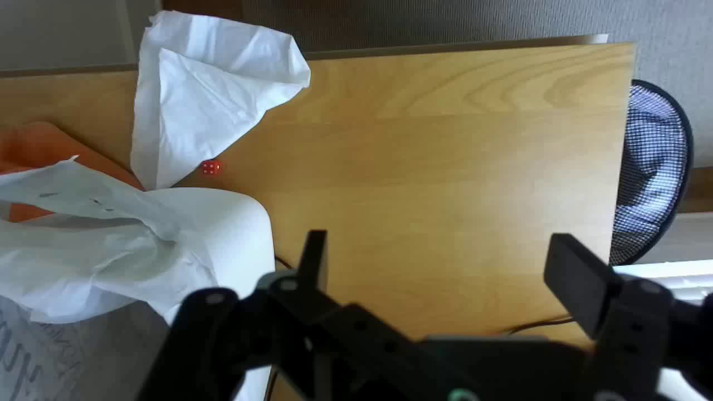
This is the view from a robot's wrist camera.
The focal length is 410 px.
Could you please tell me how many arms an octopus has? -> Eight arms.
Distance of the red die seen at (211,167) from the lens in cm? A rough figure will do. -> 47 cm
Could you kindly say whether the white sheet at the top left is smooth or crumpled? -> It is crumpled.
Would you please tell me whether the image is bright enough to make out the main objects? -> Yes, the lighting is bright enough to see the main objects clearly.
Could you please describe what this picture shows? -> A wooden tabletop is seen from above, with crumpled white paper-like material, a small red die, and something orange on the left, a black mesh basket at the right edge, and black gripper parts along the bottom.
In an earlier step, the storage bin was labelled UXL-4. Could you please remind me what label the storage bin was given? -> The storage bin was labelled UXL-4.
